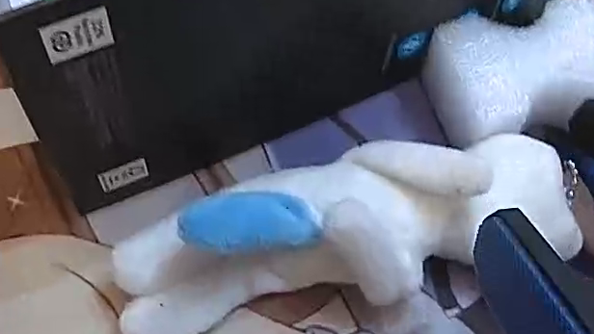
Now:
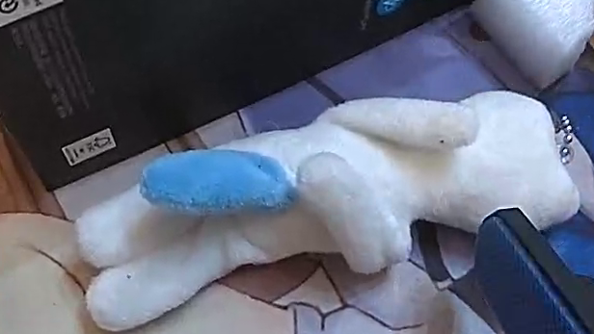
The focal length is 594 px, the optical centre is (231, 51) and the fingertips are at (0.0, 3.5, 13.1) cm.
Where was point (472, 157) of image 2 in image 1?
[486, 203]
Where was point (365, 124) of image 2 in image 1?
[386, 168]
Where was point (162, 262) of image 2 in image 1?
[192, 290]
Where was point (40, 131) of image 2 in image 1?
[80, 160]
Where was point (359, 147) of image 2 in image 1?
[379, 189]
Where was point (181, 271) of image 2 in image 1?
[210, 299]
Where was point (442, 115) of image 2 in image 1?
[458, 165]
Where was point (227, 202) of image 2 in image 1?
[257, 243]
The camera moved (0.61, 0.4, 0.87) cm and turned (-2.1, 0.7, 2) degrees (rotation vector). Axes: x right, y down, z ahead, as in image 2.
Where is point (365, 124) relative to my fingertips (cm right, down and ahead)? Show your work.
Match in image 1: (386, 168)
Lens distortion: too large to triangulate
Estimated depth ~ 12.5 cm
Right of the camera = (x - centre x) * depth / focal length = (365 - 231) * 12.5 / 594 = 2.8 cm
Down from the camera = (y - centre y) * depth / focal length = (124 - 51) * 12.5 / 594 = 1.5 cm
Offset = (right, down, depth) - fingertips = (2.8, 1.5, 12.5) - (0.0, 3.5, 13.1) = (2.8, -2.0, -0.6) cm
If I closed now, would that point be between the fingertips? no
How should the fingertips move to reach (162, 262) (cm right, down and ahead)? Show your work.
Match in image 1: (192, 290)
Lens distortion: large, but it mostly cancels out here
Corrected for the turn = (192, 290) rotated by (2.1, -0.7, -2) degrees = (193, 267)
Shift in x = 193 - 162 = 31 px
Pixels from centre = 193 - 231 = -38 px
Depth = (focal length * move right - pixels from centre * move ahead) / shift = (594 * 0.61 - (-38) * 0.87) / 31 = (362.34 - (-33.06)) / 31 = 395.4 / 31 = 12.8 cm
Right of the camera ~ -1.5 cm
Down from the camera ~ 4.7 cm
Offset = (right, down, depth) - fingertips = (-1.5, 4.7, 12.8) - (0.0, 3.5, 13.1) = (-1.5, 1.2, -0.3) cm
If I closed now, would that point be between the fingertips? maybe
